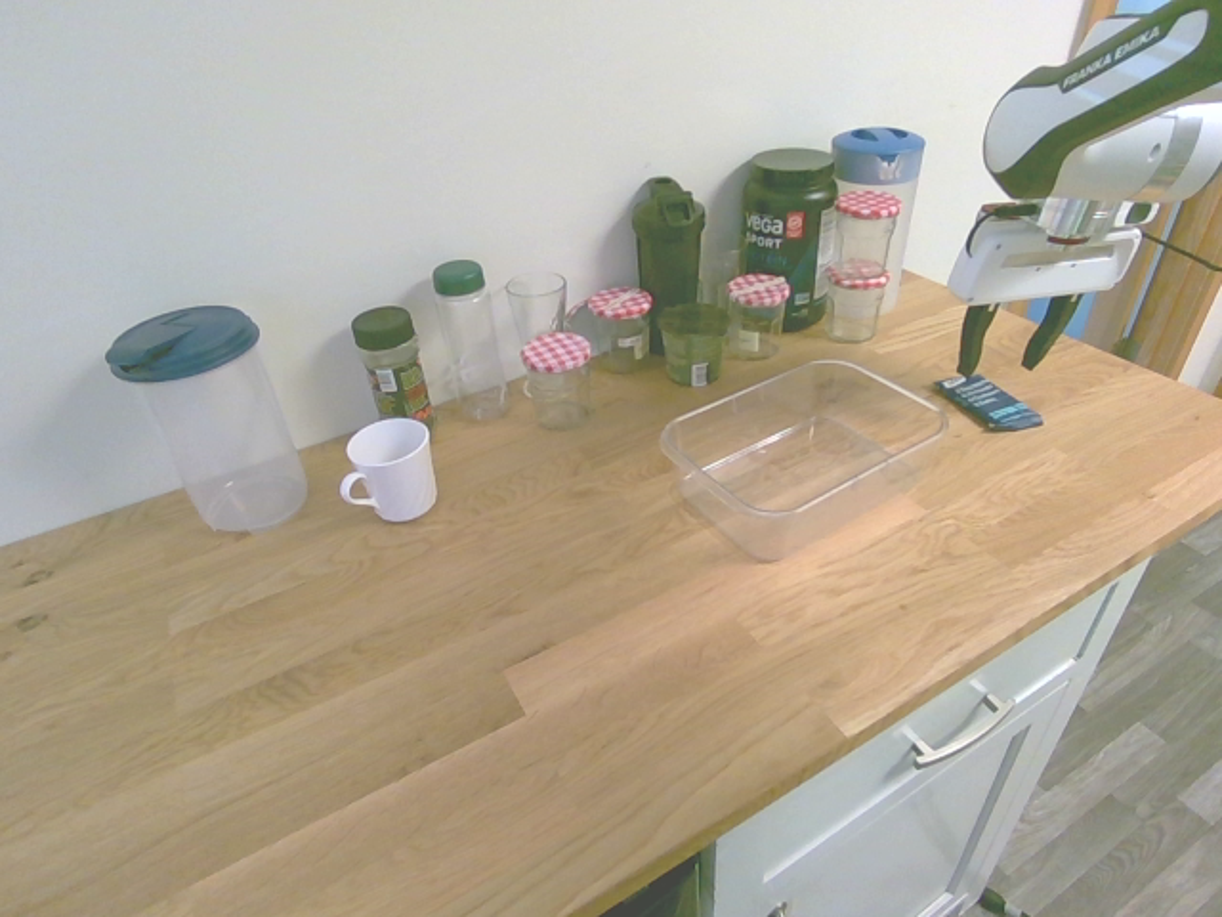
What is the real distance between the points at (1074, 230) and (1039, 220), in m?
0.031
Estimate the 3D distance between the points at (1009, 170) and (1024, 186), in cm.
1.7
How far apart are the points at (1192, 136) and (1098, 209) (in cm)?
12.5
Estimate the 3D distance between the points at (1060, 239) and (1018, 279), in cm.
4.9
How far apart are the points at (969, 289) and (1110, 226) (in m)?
0.132
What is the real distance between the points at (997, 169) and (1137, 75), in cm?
13.5
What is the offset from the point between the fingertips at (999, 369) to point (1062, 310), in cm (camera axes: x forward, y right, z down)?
-4.5, 4.4, -5.8
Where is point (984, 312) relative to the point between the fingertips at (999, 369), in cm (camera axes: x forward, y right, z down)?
-7.4, -5.4, -5.0
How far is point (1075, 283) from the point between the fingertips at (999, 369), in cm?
11.6
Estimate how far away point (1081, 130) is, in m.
0.530
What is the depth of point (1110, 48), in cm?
50.3
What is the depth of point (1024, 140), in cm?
58.0
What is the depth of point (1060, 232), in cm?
70.6
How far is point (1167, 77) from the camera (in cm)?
45.8
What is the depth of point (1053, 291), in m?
0.768
